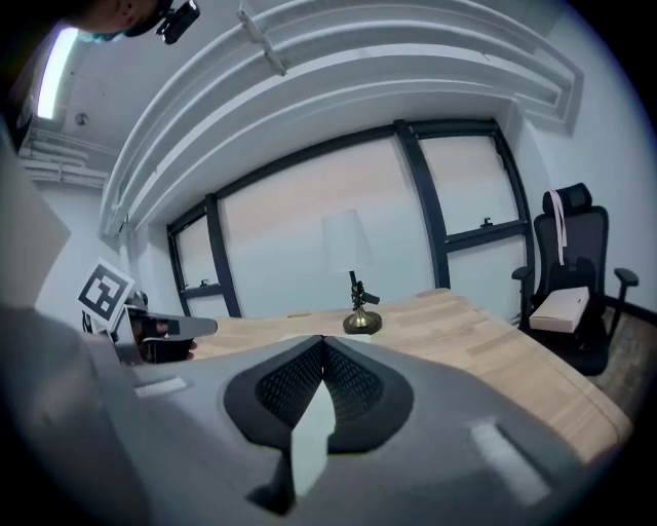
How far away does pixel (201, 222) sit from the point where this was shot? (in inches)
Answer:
51.1
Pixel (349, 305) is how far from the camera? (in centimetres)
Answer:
103.3
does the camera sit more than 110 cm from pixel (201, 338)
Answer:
No.
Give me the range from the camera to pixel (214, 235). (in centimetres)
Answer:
119.7
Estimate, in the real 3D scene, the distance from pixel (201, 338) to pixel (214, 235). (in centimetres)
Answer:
95.1
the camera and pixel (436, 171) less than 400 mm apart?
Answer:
No.
